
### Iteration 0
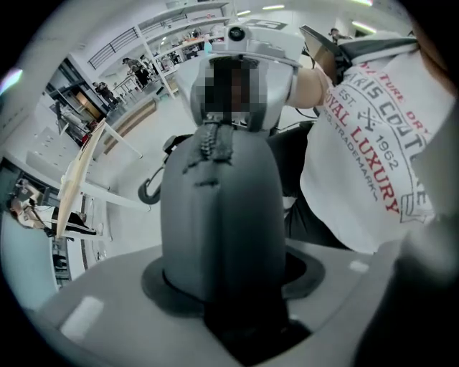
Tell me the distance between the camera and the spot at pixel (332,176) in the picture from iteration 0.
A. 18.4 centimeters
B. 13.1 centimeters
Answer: A

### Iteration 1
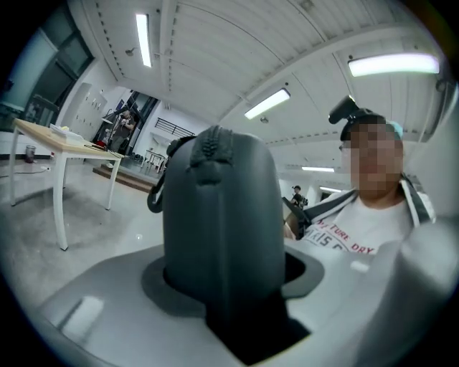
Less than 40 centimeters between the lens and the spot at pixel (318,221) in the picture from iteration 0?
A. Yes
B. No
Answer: A
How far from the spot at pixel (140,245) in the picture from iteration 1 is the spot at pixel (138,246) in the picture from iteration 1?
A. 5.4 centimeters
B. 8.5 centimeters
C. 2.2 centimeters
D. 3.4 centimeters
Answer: C
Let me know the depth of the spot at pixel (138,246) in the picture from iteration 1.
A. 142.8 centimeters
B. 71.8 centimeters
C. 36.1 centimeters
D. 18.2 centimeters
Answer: B
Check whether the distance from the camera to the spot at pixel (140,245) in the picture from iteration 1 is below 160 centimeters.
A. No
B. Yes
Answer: B
